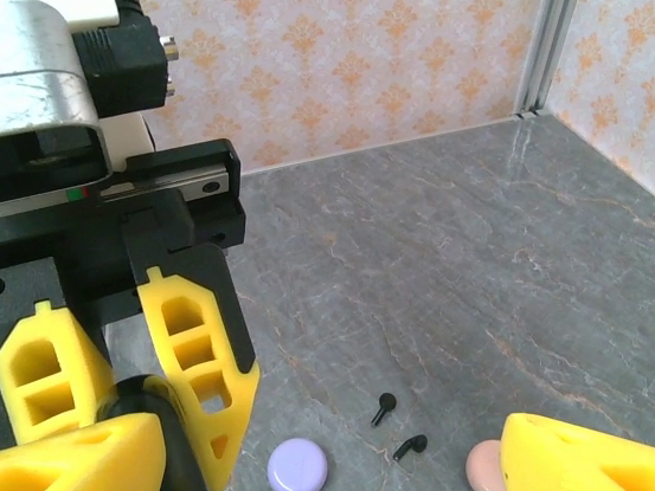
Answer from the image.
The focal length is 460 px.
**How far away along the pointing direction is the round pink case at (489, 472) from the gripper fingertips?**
0.184 m

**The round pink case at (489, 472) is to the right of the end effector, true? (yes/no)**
Yes

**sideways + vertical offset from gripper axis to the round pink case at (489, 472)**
Right 0.125 m; down 0.236 m

